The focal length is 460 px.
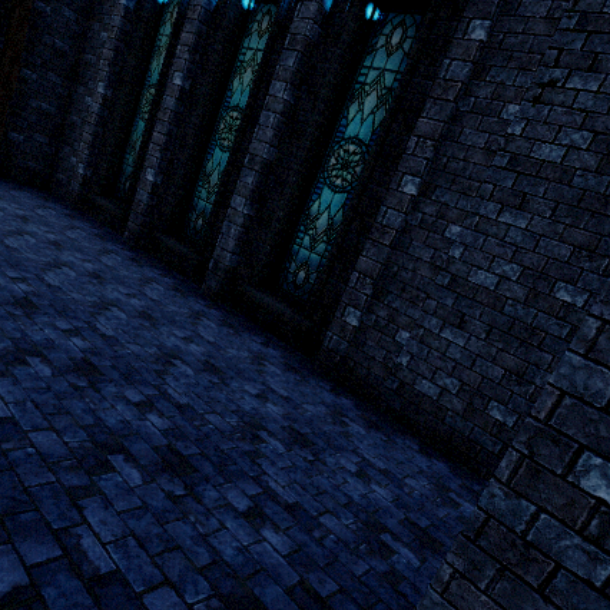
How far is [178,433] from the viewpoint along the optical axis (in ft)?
12.3

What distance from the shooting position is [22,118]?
12.3 metres

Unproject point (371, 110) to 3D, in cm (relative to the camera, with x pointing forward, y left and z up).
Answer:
(754, -104, 296)

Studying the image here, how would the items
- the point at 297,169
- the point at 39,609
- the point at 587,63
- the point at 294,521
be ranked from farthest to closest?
the point at 297,169 > the point at 587,63 > the point at 294,521 > the point at 39,609

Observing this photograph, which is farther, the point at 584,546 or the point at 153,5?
the point at 153,5

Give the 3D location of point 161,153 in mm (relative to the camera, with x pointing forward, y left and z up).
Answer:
(10076, 2995, 3075)

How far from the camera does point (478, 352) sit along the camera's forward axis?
5599 mm

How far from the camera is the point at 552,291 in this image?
5.20 m

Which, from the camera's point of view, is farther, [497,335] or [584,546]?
[497,335]

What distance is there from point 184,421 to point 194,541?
1447 millimetres

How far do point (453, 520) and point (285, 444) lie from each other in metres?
1.73

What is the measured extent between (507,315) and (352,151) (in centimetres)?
376

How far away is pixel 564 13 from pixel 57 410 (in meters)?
6.63

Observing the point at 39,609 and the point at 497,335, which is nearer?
the point at 39,609

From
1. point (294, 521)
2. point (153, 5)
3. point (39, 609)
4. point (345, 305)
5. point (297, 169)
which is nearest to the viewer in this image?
point (39, 609)

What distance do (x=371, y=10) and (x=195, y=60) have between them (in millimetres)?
3910

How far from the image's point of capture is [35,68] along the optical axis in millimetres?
12097

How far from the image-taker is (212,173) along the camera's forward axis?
9.73m

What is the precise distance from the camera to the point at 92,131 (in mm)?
11881

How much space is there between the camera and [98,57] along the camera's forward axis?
1210 cm

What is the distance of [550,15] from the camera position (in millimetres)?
5651

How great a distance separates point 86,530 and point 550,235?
210 inches

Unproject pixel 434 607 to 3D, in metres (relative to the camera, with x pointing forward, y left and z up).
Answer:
(2.36, -0.72, -1.69)
